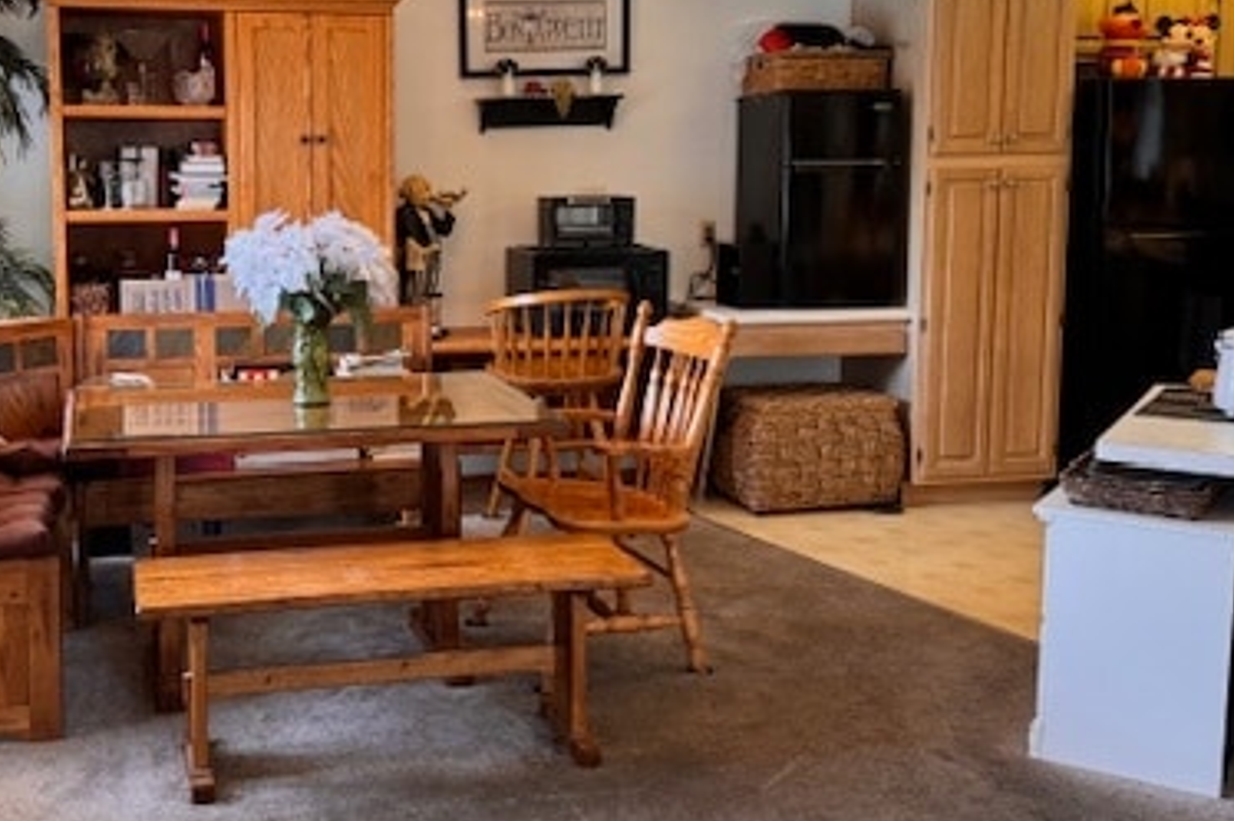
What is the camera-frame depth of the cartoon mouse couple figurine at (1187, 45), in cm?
608.2
